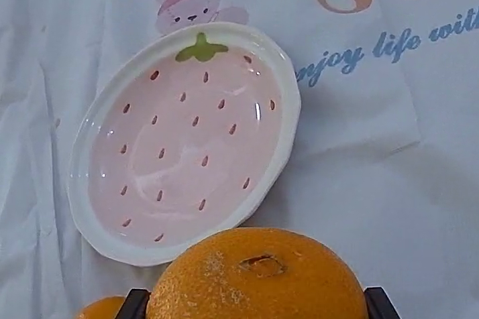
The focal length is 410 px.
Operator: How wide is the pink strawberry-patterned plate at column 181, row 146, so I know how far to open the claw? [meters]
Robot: Approximately 0.198 m.
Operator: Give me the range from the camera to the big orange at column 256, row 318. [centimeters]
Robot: About 9.3 cm.
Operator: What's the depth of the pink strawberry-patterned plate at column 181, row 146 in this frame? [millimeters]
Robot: About 318 mm.
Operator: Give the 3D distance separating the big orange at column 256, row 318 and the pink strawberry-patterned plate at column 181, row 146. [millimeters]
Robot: Looks like 242 mm.
